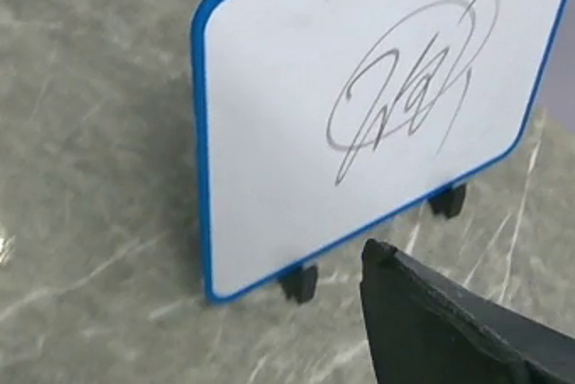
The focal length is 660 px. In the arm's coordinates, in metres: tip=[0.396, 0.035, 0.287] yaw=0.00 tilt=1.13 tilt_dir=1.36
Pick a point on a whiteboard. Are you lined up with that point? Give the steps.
Whiteboard: at (369, 73)
Where the gripper would land if it went straight down: (4, 290)
Error right in the picture ≈ 0.180 m
Error up in the picture ≈ 0.123 m
Picture right, in the arm's axes = (cos(yaw), sin(yaw)) = (cos(0.00), sin(0.00)) = (1.000, 0.000)
Picture up, in the arm's axes = (-sin(yaw), cos(yaw)) = (0.000, 1.000)
Move = error right * picture right + error up * picture up = 0.180 * (1.000, 0.000) + 0.123 * (0.000, 1.000) = (0.180, 0.123) m
Target = tip + move = (0.396, 0.035) + (0.180, 0.123) = (0.576, 0.158) m
Length of the move = sqrt(0.180^2 + 0.123^2) = 0.218 m
Lined up (within 0.02 m)? 0.218 >= 0.02, so no
